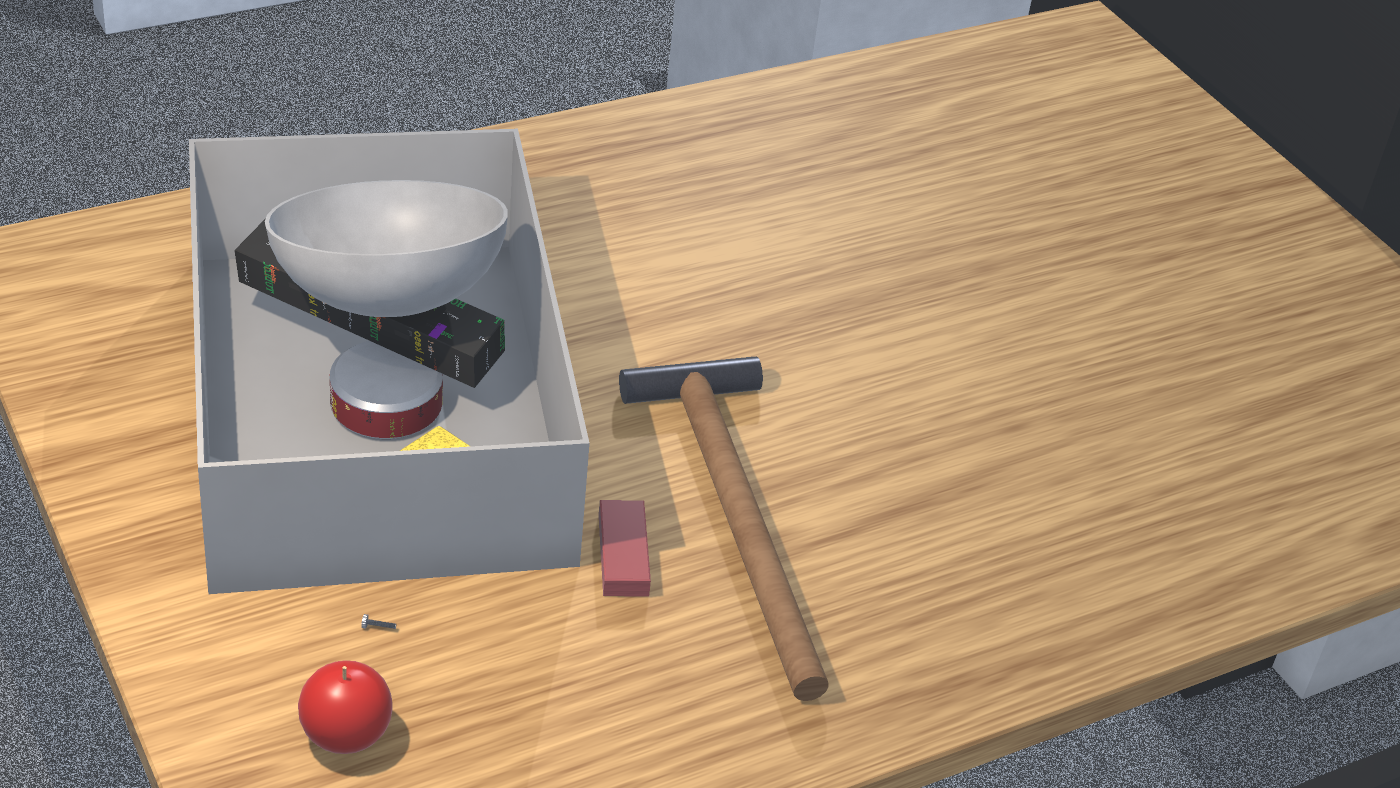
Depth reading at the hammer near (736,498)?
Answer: Maybe 1.56 m.
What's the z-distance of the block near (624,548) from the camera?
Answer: It's roughly 1.52 m from the lens.
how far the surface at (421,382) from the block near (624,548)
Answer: Just about 0.21 m.
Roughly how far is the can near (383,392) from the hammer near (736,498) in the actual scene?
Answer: Straight line: 0.28 m.
